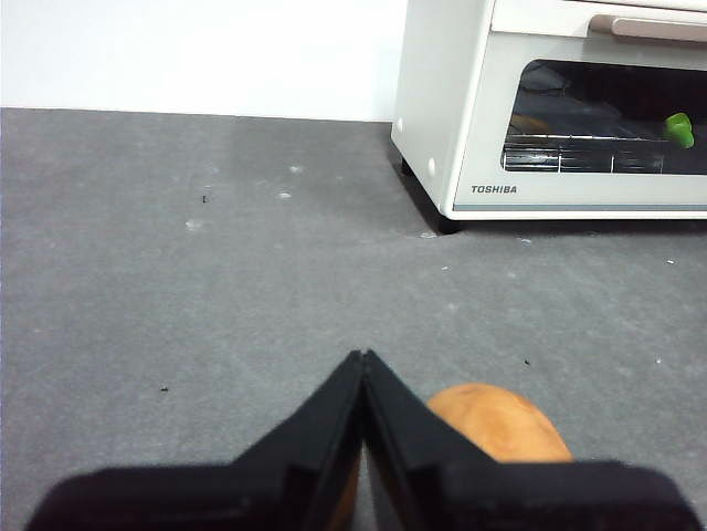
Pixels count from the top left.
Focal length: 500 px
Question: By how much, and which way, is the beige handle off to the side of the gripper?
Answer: right: 17.8 centimeters

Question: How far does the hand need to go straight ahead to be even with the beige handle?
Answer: 27.7 centimeters

